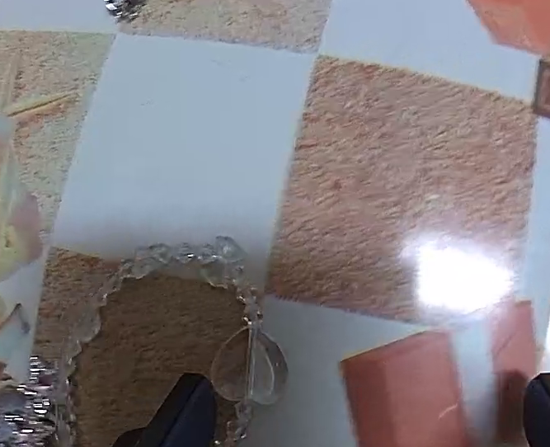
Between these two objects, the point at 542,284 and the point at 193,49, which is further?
the point at 193,49

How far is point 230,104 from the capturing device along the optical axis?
0.14 metres

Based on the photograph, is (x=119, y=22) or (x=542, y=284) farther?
(x=119, y=22)

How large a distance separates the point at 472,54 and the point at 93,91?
110 millimetres

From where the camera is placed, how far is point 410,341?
0.12m

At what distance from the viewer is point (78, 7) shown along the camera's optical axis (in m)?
0.15

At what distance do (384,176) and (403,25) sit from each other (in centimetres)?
4.6

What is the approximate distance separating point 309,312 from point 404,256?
1.08 inches

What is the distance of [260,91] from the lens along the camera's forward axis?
135mm

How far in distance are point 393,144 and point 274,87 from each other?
0.118 feet

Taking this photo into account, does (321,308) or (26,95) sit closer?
(321,308)

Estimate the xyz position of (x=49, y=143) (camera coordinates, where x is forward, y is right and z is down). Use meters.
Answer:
(0.141, -0.068, -0.024)

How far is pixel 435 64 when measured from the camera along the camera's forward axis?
131 mm

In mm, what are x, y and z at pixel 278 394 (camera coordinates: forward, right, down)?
(121, 0, 42)

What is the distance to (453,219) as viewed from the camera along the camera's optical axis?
4.85 inches

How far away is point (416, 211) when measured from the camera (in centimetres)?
12.5

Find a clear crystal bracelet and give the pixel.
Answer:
(184, 322)

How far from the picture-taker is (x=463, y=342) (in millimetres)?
118
